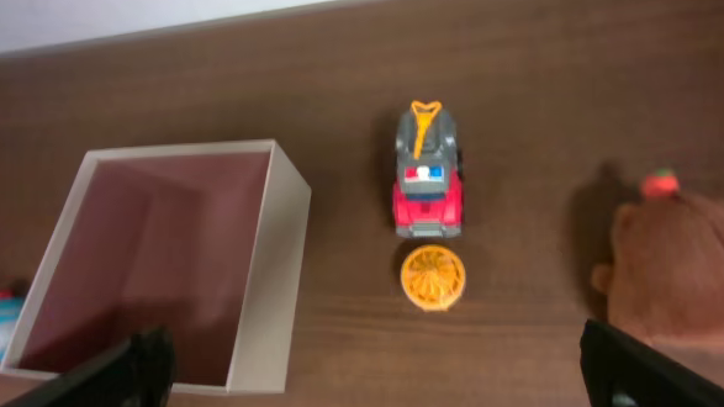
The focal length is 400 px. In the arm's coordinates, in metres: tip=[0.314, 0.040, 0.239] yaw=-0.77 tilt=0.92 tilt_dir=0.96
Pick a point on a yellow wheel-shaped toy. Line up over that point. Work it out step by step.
Yellow wheel-shaped toy: at (432, 273)
Going straight down, the gripper lands at: (428, 387)
Offset right in the picture ≈ 0.009 m
Offset up in the picture ≈ 0.084 m
Picture right, in the arm's axes = (cos(yaw), sin(yaw)) = (cos(-0.77), sin(-0.77)) = (0.718, -0.696)
Picture up, in the arm's axes = (-sin(yaw), cos(yaw)) = (0.696, 0.718)
Move = offset right · picture right + offset up · picture up = 0.009 · (0.718, -0.696) + 0.084 · (0.696, 0.718) = (0.065, 0.054) m
New position = tip + move = (0.314, 0.040) + (0.065, 0.054) = (0.379, 0.094) m
Length of the move = √(0.065² + 0.054²) = 0.085 m
Lined up already (within 0.02 m)? 0.085 ≥ 0.02, so no
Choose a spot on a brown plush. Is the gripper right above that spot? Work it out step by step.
Brown plush: at (681, 285)
Going straight down, the gripper lands at: (428, 387)
Offset right in the picture ≈ 0.161 m
Offset up in the picture ≈ 0.054 m
Picture right, in the arm's axes = (cos(yaw), sin(yaw)) = (cos(-0.77), sin(-0.77)) = (0.718, -0.696)
Picture up, in the arm's axes = (-sin(yaw), cos(yaw)) = (0.696, 0.718)
Move = offset right · picture right + offset up · picture up = 0.161 · (0.718, -0.696) + 0.054 · (0.696, 0.718) = (0.153, -0.073) m
New position = tip + move = (0.314, 0.040) + (0.153, -0.073) = (0.467, -0.033) m
Length of the move = √(0.153² + (-0.073)²) = 0.170 m
Lined up (within 0.02 m)? 0.170 ≥ 0.02, so no
